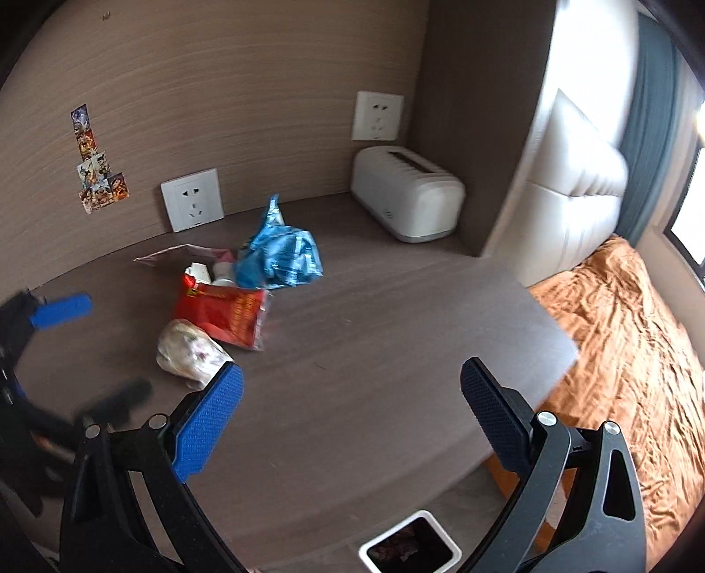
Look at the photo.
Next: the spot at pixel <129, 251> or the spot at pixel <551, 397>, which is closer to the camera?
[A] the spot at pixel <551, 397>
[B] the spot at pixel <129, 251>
[B]
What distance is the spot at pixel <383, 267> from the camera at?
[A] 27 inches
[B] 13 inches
[B]
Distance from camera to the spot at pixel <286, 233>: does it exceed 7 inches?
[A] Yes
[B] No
[A]
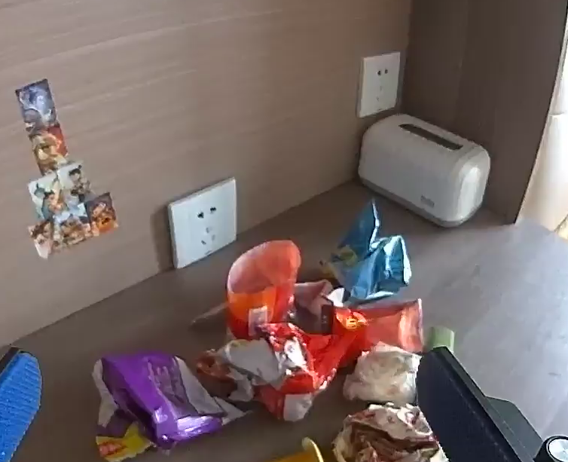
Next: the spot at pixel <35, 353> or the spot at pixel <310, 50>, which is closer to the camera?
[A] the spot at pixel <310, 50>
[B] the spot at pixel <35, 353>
[B]
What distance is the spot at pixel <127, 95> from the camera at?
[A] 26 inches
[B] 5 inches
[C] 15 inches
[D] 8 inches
[C]
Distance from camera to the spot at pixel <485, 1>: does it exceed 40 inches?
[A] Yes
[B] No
[B]
